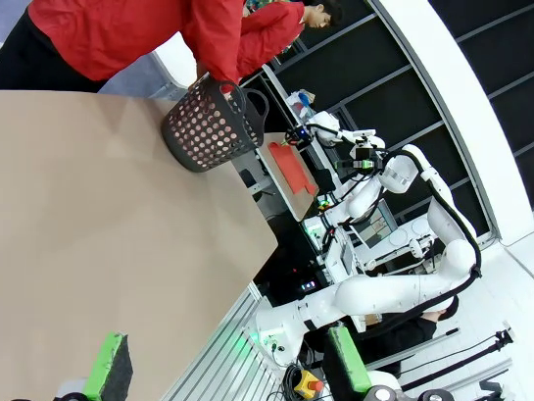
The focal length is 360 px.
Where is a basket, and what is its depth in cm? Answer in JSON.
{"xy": [208, 125], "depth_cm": 83.0}
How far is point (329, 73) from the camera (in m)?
4.37
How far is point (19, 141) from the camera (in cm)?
49.7
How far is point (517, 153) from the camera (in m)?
3.50
